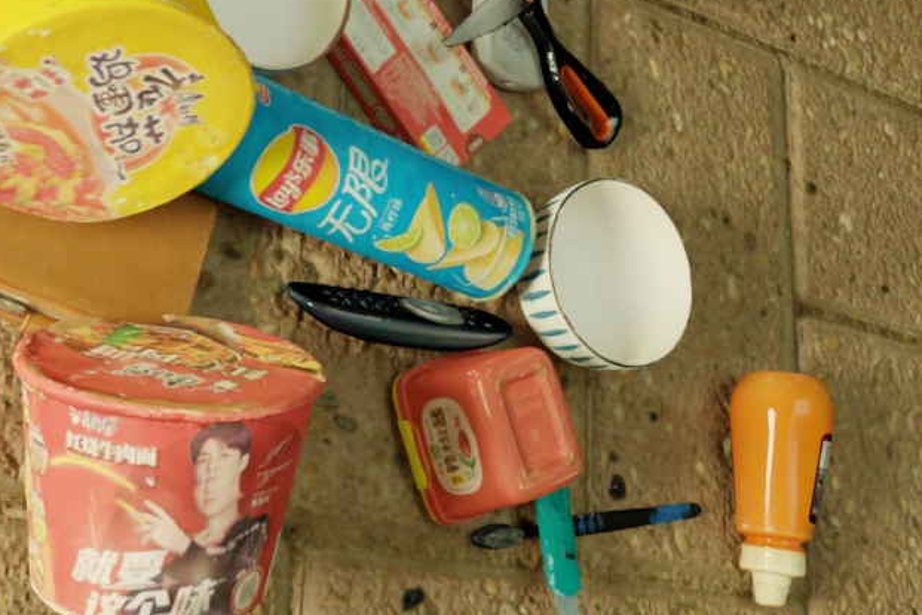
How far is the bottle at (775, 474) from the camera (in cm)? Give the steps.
Opposite edges: (779, 371), (779, 607)
Actual span across the view ≈ 15.4 cm
Apparent span = 607 − 371 = 236 px
Focal length ≈ 1360 px
Distance from the camera = focal length × actual span ÷ apparent span = 1360 × 15.4 ÷ 236 = 88.7 cm
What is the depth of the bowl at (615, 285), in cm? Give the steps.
Opposite edges: (604, 177), (604, 369)
Actual span across the view ≈ 11.8 cm
Apparent span = 369 − 177 = 192 px
Distance from the camera = focal length × actual span ÷ apparent span = 1360 × 11.8 ÷ 192 = 83.6 cm
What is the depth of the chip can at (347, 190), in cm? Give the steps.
Opposite edges: (242, 140), (526, 268)
Actual span across the view ≈ 17.0 cm
Apparent span = √((526 − 242)² + (268 − 140)²) = 312 px
Distance from the camera = focal length × actual span ÷ apparent span = 1360 × 17.0 ÷ 312 = 74.1 cm
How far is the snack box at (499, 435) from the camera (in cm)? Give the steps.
Opposite edges: (407, 456), (567, 404)
Actual span across the view ≈ 9.4 cm
Apparent span = √((567 − 407)² + (456 − 404)²) = 168 px
Distance from the camera = focal length × actual span ÷ apparent span = 1360 × 9.4 ÷ 168 = 76.1 cm
